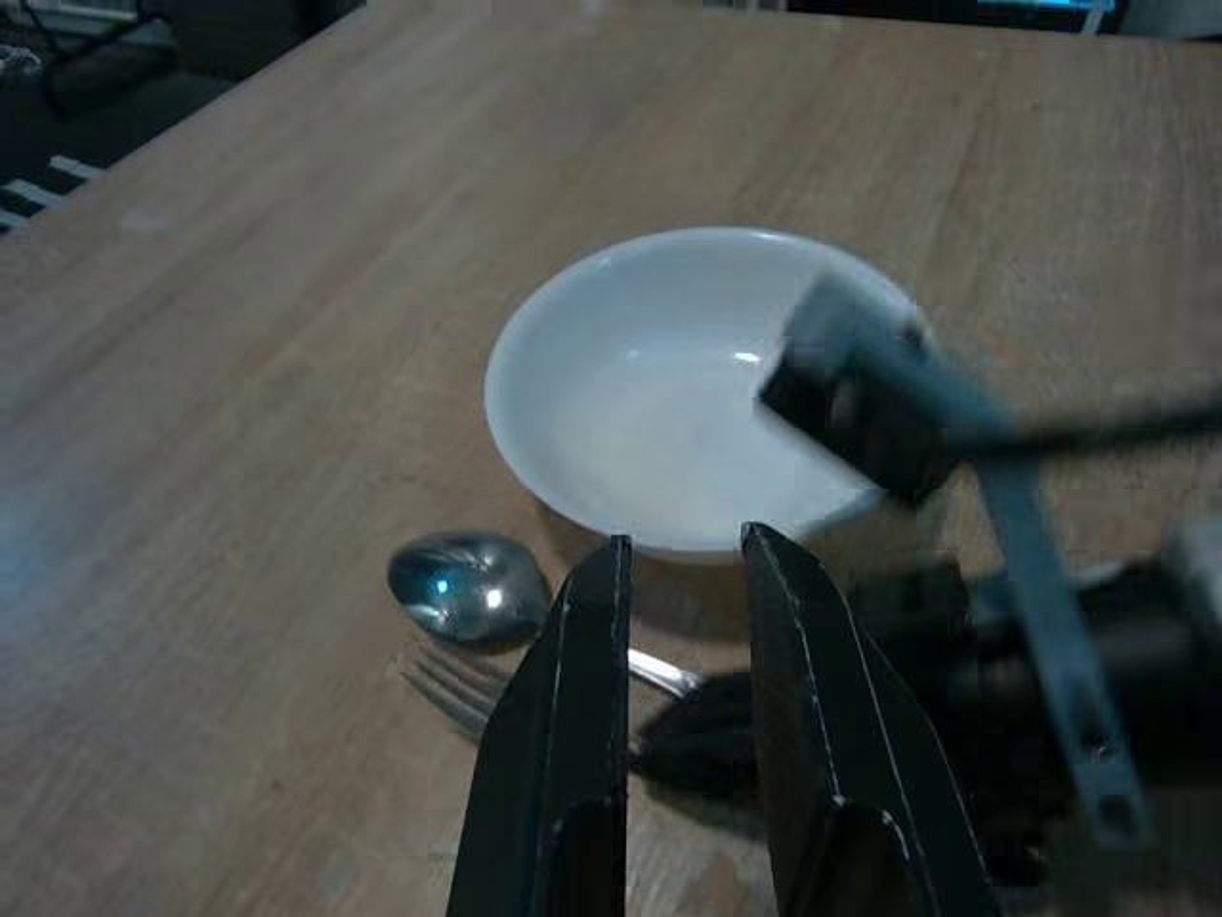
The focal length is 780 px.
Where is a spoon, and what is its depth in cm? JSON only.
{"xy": [472, 587], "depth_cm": 26.4}
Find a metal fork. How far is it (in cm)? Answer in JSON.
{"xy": [455, 679], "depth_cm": 25.1}
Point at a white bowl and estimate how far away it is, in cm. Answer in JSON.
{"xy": [631, 367], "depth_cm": 31.7}
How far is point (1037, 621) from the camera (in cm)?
15.0
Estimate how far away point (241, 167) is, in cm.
49.1
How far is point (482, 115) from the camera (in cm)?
51.1
